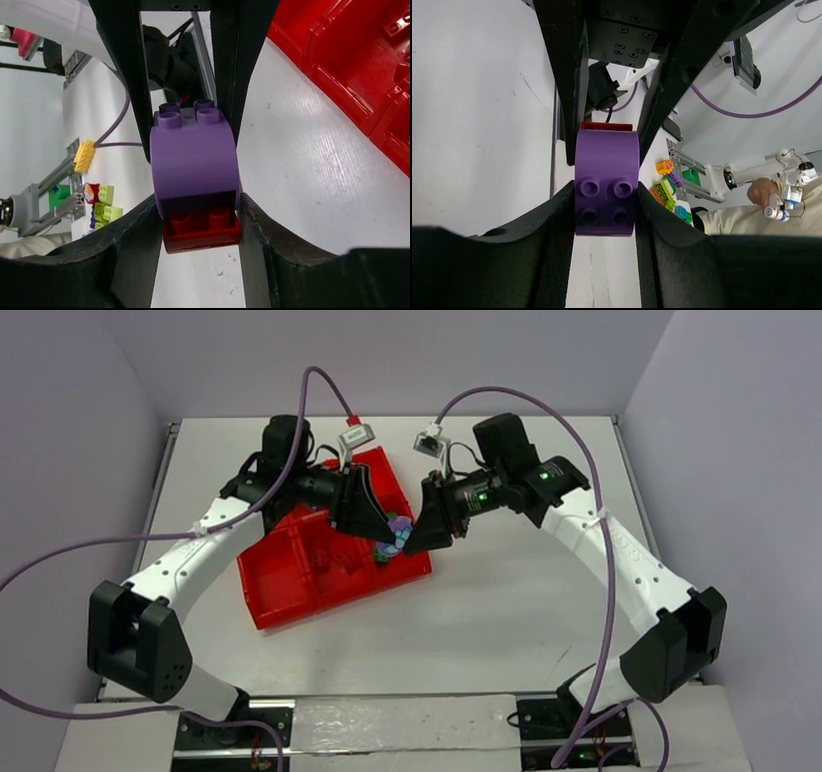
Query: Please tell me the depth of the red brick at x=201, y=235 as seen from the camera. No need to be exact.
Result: 12cm
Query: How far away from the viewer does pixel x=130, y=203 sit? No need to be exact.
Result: 67cm
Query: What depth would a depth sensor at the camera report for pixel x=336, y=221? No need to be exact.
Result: 36cm
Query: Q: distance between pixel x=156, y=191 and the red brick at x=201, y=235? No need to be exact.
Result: 3cm
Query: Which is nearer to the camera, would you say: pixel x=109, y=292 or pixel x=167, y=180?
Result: pixel x=109, y=292
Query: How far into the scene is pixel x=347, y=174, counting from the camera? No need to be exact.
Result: 36cm
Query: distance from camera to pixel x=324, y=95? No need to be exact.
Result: 39cm
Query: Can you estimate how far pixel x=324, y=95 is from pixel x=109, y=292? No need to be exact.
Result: 38cm
